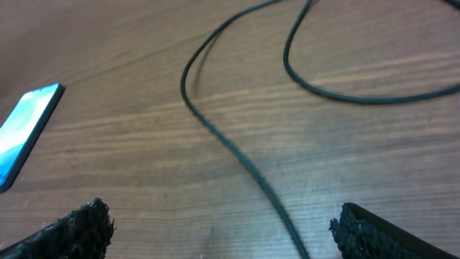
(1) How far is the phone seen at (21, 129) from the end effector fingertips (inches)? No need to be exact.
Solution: approx. 13 inches
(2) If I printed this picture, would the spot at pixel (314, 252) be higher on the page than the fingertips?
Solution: no
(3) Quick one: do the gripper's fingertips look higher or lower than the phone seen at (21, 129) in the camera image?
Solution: lower
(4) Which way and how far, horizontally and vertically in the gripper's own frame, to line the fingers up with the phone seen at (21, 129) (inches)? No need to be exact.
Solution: left: 10 inches and down: 2 inches
